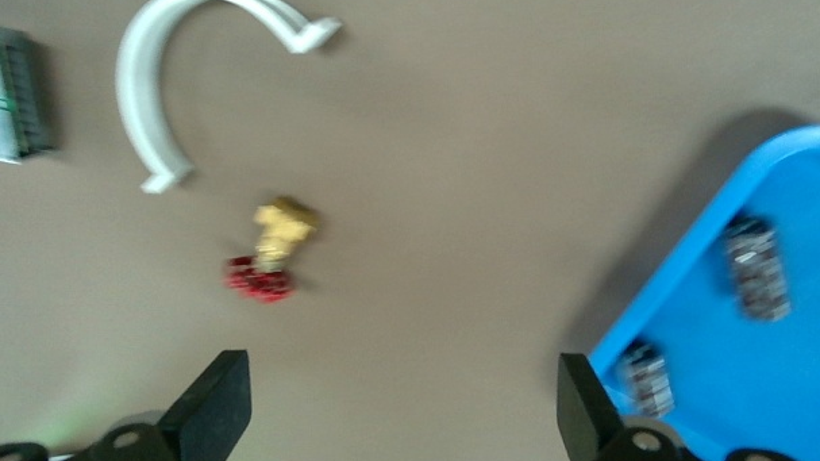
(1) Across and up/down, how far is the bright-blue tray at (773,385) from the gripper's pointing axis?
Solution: 24.5 centimetres right / 9.6 centimetres down
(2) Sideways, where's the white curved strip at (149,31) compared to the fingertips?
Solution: 19.0 centimetres left
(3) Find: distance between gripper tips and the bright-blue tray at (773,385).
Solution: Around 32.5 centimetres
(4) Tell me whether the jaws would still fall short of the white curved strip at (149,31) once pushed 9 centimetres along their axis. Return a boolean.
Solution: True
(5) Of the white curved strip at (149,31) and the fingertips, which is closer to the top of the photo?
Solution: The white curved strip at (149,31)
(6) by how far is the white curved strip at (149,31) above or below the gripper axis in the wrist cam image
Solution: 14.9 centimetres up
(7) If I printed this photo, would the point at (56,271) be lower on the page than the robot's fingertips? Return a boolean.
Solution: False
